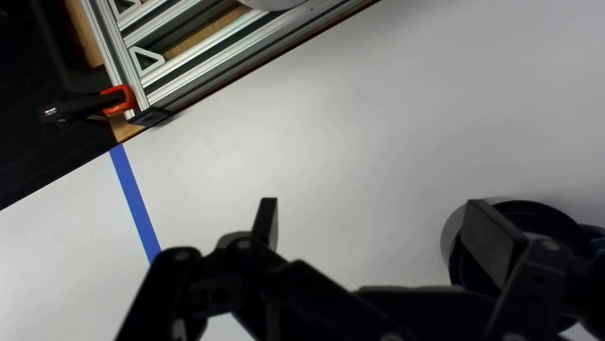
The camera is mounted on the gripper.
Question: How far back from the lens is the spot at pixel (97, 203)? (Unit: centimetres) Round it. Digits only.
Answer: 47

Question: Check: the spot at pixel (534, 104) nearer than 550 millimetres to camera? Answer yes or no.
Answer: Yes

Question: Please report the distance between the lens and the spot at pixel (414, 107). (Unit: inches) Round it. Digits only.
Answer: 14

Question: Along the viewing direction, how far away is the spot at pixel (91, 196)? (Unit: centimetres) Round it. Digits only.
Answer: 47

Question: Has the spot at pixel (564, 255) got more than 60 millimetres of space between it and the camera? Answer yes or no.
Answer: Yes

